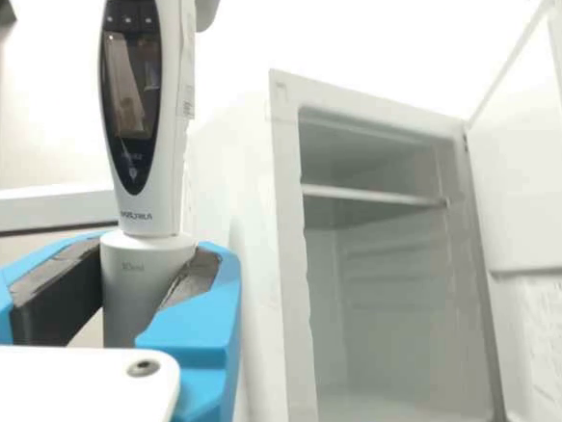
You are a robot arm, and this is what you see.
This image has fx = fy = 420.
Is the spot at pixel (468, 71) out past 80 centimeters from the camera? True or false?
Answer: false
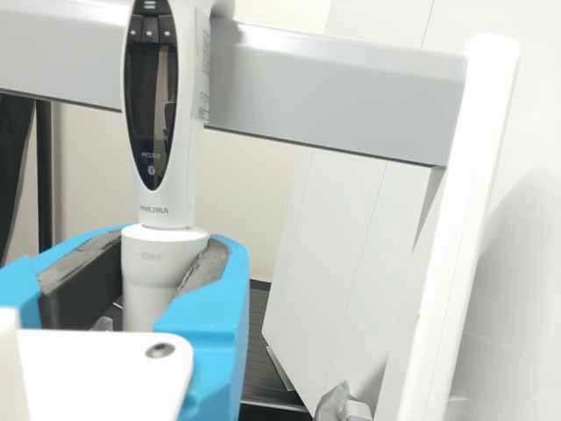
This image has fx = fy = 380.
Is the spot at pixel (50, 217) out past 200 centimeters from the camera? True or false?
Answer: false
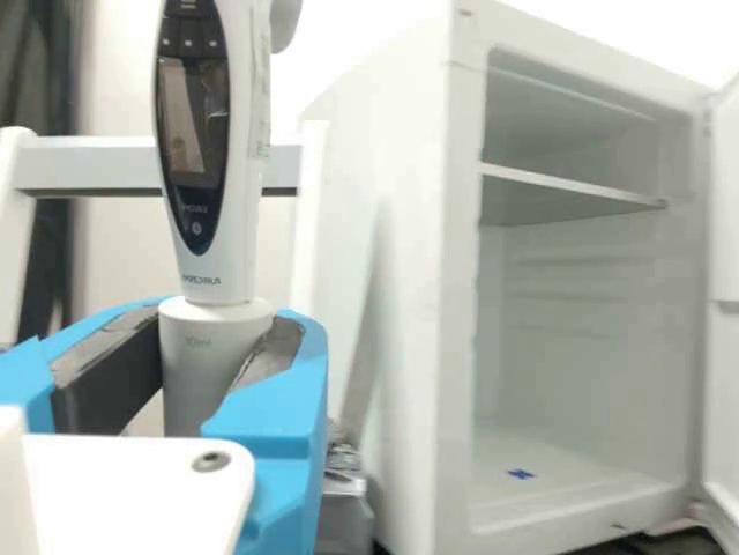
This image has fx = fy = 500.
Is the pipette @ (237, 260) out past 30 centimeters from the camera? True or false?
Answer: false
